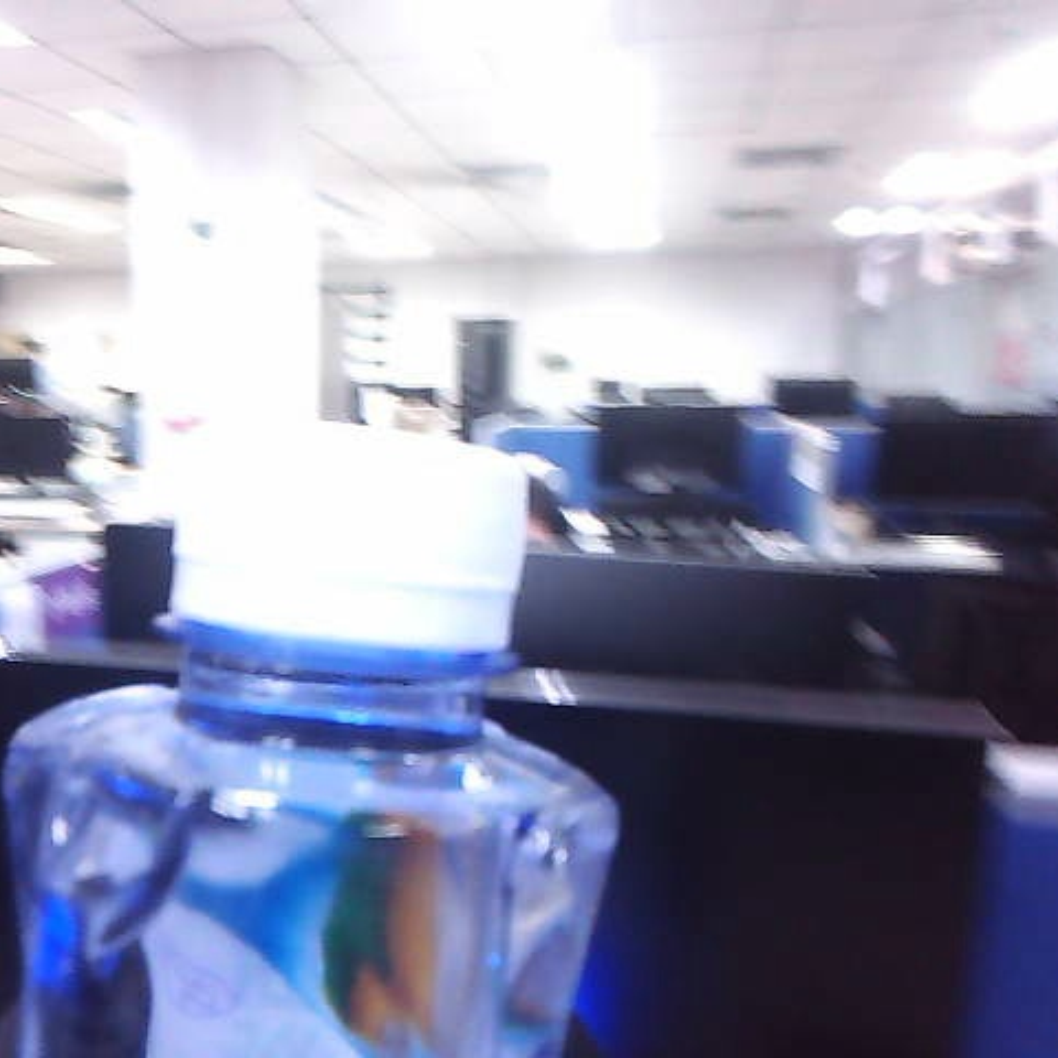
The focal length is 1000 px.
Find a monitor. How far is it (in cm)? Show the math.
Position in the image: (646, 439)
Edges: (600, 445), (739, 445)
Size in pixels = 739 - 600 = 139 px
Physical size: about 46.7 cm
Distance = focal length * physical size / size in pixels = 1000 * 46.7 / 139 = 336.0 cm
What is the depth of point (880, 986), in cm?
49.6
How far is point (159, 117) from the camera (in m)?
4.67
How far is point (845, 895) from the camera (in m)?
0.49
